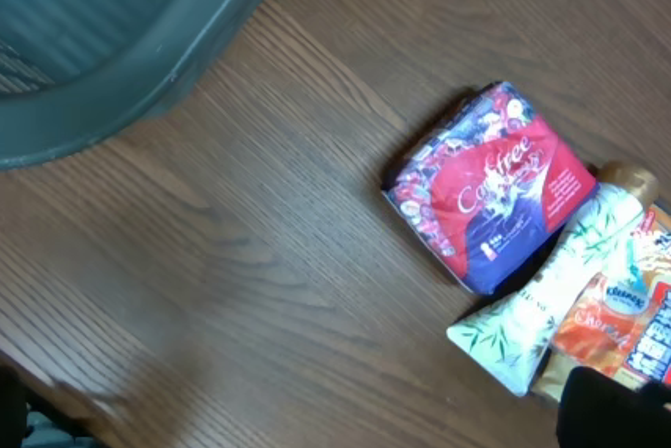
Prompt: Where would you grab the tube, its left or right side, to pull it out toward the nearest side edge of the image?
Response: Right

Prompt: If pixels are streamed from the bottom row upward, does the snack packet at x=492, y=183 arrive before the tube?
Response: No

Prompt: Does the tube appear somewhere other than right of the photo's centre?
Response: No

